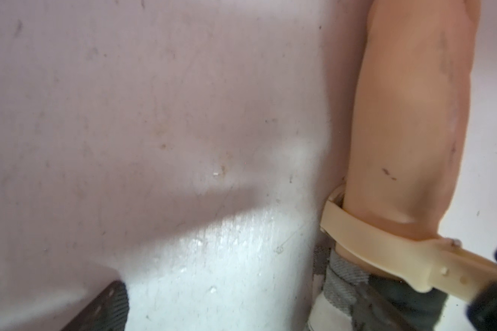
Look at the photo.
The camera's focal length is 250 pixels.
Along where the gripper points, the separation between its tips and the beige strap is 12 millimeters.
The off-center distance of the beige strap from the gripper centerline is 83 millimeters to the right.
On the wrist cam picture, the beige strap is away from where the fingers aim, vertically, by 3 millimeters up.
